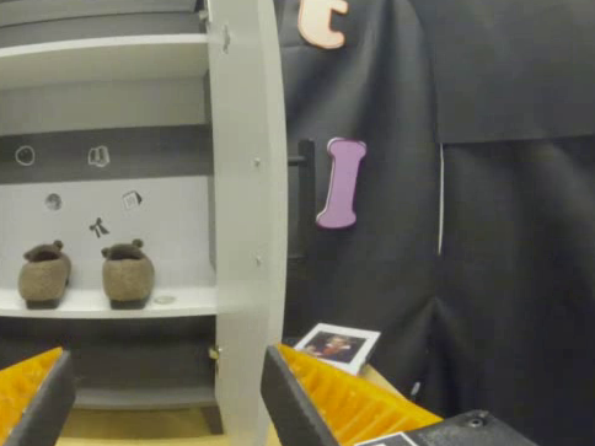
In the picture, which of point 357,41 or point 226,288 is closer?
point 226,288

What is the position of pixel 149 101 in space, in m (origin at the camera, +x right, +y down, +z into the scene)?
(-0.303, -0.297, 0.755)

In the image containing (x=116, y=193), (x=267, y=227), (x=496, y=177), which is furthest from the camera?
(x=496, y=177)

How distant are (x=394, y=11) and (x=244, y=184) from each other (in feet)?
3.887

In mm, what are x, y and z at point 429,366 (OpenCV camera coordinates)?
(535, 588, 1326)

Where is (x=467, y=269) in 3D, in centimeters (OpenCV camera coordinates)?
(56.3, 16.9, 117.7)

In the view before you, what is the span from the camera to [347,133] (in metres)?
1.186

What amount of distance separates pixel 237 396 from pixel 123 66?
629 mm

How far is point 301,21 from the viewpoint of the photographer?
43.81 inches

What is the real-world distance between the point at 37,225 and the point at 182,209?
0.327 metres

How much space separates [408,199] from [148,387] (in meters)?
0.986

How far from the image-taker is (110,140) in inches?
29.15

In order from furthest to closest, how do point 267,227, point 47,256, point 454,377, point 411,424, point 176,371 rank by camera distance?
1. point 454,377
2. point 176,371
3. point 47,256
4. point 267,227
5. point 411,424

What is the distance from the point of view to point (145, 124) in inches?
30.00

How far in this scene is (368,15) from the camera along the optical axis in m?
1.168

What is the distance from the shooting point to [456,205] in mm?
1206

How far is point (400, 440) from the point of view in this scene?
0.084 metres

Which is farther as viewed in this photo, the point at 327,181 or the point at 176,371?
the point at 327,181

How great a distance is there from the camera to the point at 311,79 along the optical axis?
1143 mm

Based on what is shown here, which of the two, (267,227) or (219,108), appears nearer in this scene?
(267,227)

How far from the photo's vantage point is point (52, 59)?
0.473 m

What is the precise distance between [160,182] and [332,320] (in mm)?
775

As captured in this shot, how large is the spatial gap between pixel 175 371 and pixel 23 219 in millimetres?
492
